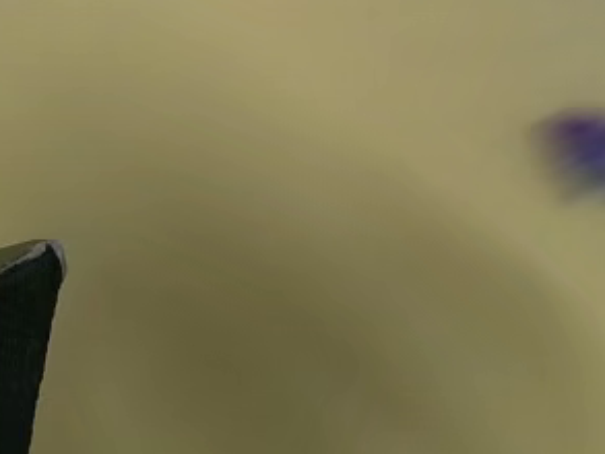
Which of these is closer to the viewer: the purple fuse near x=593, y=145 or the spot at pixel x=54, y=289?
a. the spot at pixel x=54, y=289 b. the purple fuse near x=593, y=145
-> a
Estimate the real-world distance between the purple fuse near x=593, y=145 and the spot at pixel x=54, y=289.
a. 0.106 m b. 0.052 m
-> a
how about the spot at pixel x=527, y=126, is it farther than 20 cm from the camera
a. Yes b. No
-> b
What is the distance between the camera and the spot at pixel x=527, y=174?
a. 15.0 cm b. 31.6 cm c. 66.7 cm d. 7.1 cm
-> a
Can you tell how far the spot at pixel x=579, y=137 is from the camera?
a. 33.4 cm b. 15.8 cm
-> b
